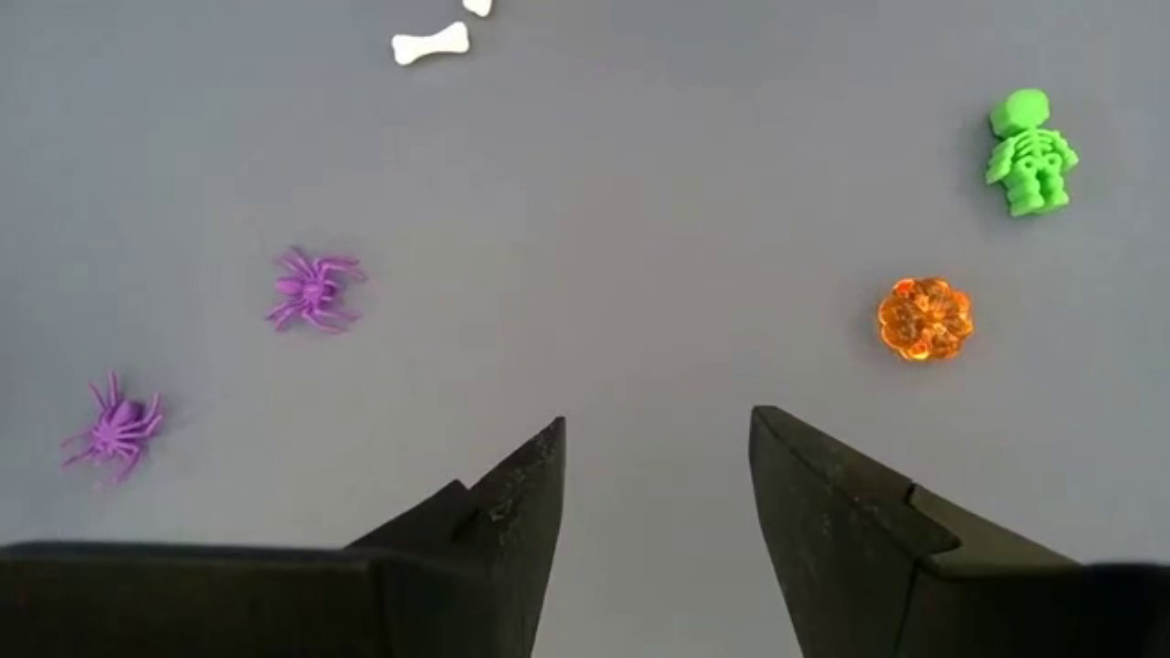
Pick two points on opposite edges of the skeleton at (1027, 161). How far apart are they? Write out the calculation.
True size ~ 3.4 cm
Endpoints: (998, 104), (1052, 209)
Size in the image = sqrt((1052 - 998)**2 + (209 - 104)**2) = 118 px
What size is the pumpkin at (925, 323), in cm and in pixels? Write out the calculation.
True size ~ 2.3 cm
Endpoints: (925, 278), (925, 360)
Size in the image = 360 - 278 = 82 px
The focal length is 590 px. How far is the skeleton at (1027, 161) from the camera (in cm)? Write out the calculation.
Distance = focal length * true size / size in the image = 590 * 3.4 / 118 = 17.0 cm
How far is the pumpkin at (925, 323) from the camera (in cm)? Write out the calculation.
Distance = focal length * true size / size in the image = 590 * 2.3 / 82 = 16.5 cm
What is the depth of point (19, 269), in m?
0.197
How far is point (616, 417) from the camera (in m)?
0.172
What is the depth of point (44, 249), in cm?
19.8
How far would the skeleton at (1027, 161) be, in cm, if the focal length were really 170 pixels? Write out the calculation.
Distance = focal length * true size / size in the image = 170 * 3.4 / 118 = 4.9 cm
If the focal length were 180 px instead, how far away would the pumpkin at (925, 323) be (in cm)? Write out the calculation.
Distance = focal length * true size / size in the image = 180 * 2.3 / 82 = 5.0 cm
